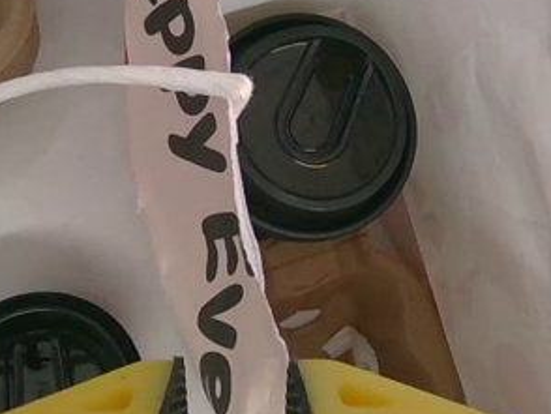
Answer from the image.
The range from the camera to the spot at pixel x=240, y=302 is 14 cm.
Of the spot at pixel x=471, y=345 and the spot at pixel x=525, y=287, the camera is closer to the spot at pixel x=525, y=287.
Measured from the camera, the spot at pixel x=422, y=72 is 30 cm away.
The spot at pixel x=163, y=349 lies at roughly 38 cm from the camera.
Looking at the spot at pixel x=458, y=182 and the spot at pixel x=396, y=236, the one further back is the spot at pixel x=396, y=236.
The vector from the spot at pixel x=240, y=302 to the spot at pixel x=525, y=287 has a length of 17 cm.
